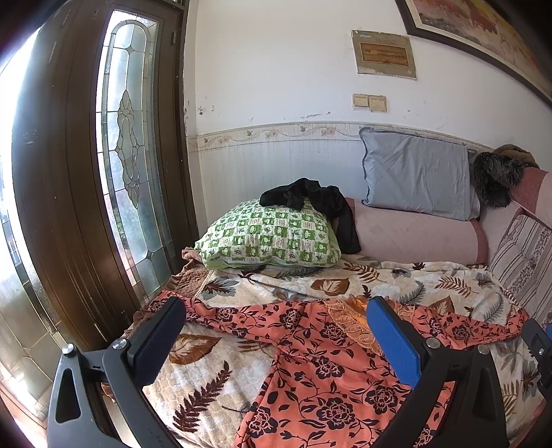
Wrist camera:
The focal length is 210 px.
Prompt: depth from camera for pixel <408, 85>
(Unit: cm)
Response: 68.3 cm.

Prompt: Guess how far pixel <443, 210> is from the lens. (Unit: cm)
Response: 73.0 cm.

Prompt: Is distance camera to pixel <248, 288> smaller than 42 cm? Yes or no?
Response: No.

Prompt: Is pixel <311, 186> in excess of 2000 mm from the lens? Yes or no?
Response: No.

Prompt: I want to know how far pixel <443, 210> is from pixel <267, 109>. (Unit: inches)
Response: 39.5 in.

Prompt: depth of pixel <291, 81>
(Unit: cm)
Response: 87.1 cm.

